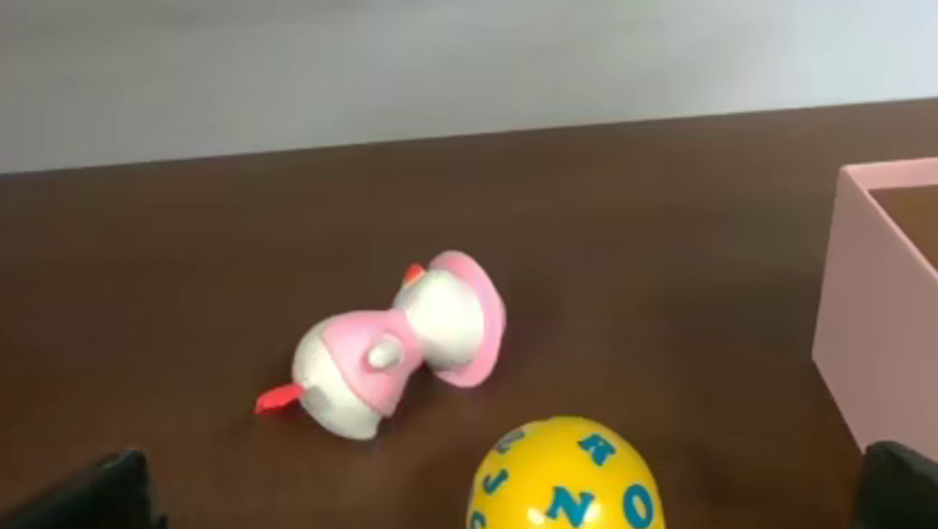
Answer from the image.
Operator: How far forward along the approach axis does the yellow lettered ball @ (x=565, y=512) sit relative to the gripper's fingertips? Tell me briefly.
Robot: 94 mm.
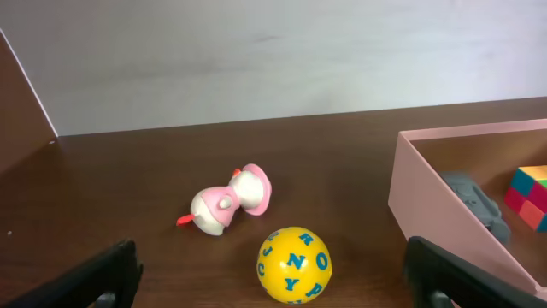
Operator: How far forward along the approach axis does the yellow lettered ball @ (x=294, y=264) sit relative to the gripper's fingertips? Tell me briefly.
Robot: 93 mm.
